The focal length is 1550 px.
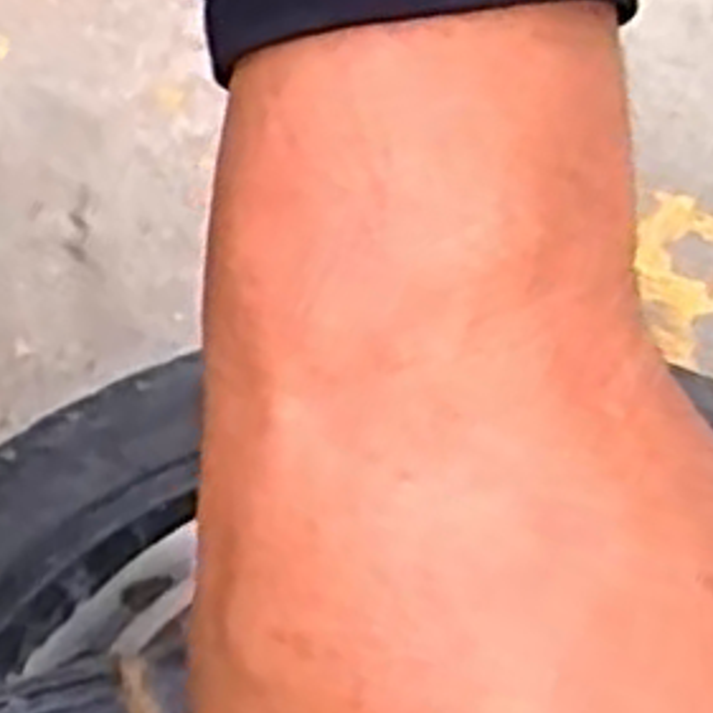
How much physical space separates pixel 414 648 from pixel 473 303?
0.04m

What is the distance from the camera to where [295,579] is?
0.593 feet

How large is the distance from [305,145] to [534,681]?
6.5cm

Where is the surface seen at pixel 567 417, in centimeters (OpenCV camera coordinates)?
(2.4, 0.7, 18.3)

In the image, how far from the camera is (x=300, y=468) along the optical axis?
0.18m

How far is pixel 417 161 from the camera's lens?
0.17 meters

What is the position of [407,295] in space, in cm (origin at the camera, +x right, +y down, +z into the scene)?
(0.6, -0.7, 17.2)

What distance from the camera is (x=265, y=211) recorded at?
17.5 centimetres

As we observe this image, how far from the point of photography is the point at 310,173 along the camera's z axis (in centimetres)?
17.1

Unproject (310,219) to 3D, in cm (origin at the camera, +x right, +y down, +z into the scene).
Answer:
(-0.5, -1.5, 17.1)

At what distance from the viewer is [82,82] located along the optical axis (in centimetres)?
61.2

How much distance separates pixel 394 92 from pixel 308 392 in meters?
0.04

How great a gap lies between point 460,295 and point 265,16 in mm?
38

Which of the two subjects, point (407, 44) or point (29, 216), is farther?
point (29, 216)

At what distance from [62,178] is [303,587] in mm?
431

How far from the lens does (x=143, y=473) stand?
454mm

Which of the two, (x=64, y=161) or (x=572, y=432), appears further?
(x=64, y=161)

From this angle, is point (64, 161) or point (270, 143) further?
point (64, 161)

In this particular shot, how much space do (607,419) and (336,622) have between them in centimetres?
4.0

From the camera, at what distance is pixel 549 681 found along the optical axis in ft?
0.59

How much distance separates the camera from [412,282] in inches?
6.76
